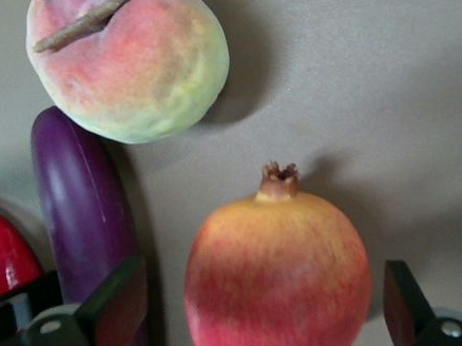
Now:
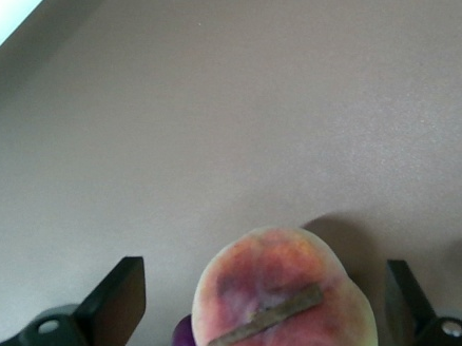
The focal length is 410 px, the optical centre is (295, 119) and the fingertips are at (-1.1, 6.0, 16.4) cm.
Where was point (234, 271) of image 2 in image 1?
out of view
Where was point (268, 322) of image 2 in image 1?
[100, 10]
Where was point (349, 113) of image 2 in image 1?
out of view
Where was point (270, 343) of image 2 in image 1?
[105, 33]
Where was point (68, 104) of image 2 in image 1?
out of view
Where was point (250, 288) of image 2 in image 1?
out of view
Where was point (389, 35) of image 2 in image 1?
out of view
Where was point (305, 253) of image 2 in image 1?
out of view
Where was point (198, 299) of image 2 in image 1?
[27, 15]
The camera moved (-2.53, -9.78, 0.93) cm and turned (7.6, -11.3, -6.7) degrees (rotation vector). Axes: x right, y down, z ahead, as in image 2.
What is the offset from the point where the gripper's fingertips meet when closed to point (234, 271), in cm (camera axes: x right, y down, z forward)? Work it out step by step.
In image 1: out of view, so can't triangulate
Depth by eye ≈ 15.9 cm
Right of the camera = (x - centre x) * depth / focal length = (234 - 295) * 15.9 / 410 = -2.4 cm
Down from the camera = (y - centre y) * depth / focal length = (271 - 119) * 15.9 / 410 = 5.9 cm
From the fingertips = (right, down, depth) - fingertips = (-2.4, 5.9, 15.9) - (-1.1, 6.0, 16.4) = (-1.3, -0.1, -0.5) cm
Is that point where the fingertips would close? yes
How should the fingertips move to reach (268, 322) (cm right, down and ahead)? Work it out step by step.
In image 1: (100, 10)
Lens distortion: small
Corrected for the turn = (100, 10) rotated by (-7.6, 11.3, 6.7) degrees = (205, 56)
Disparity in y = 56 - 322 = -266 px
Pixels from centre = 56 - 119 = -63 px
Depth = (focal length * move down - pixels from centre * move ahead) / disparity = (410 * (-9.78) - (-63) * 0.93) / (-266) = (-4009.8 - (-58.59)) / (-266) = -3951.21 / (-266) = 14.9 cm
Right of the camera = (x - centre x) * depth / focal length = (268 - 295) * 14.9 / 410 = -1.0 cm
Down from the camera = (y - centre y) * depth / focal length = (322 - 119) * 14.9 / 410 = 7.4 cm
From the fingertips = (right, down, depth) - fingertips = (-1.0, 7.4, 14.9) - (-1.1, 6.0, 16.4) = (0.1, 1.4, -1.5) cm
Is that point where the fingertips would close? maybe
